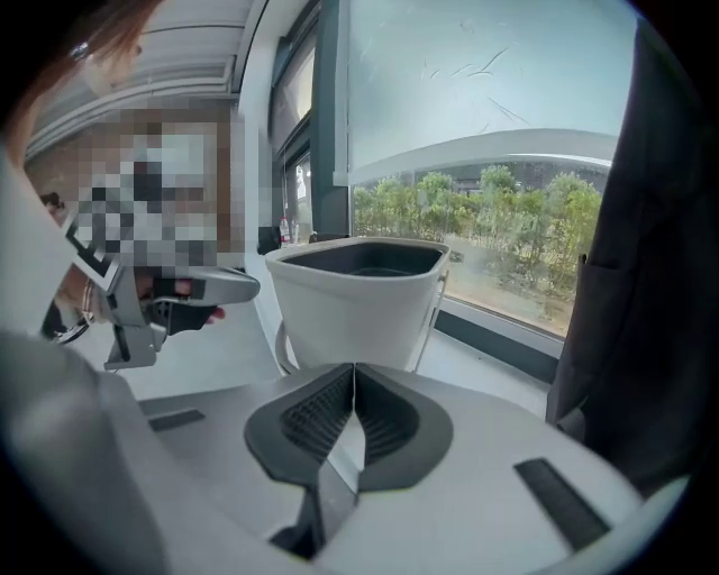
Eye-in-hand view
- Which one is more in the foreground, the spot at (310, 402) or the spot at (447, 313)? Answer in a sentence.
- Pretty sure it's the spot at (310, 402).
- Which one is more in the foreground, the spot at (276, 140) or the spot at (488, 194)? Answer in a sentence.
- Pretty sure it's the spot at (488, 194).
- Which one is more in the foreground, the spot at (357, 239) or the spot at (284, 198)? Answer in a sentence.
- Pretty sure it's the spot at (357, 239).
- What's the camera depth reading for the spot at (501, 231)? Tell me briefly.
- Maybe 26.6 cm.
